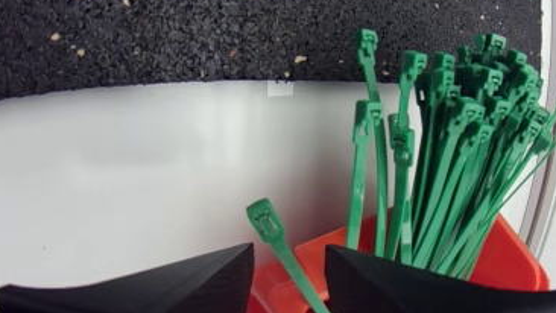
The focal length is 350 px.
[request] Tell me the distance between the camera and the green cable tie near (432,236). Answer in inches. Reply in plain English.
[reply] It's about 5.4 inches away.
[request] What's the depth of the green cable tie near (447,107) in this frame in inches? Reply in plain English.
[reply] Maybe 4.6 inches.
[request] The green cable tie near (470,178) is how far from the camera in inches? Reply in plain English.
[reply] The depth is 5.1 inches.
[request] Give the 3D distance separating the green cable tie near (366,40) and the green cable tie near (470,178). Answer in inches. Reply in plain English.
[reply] Somewhere around 2.8 inches.
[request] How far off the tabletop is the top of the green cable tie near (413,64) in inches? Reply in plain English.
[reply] Its top is 3.0 inches up.
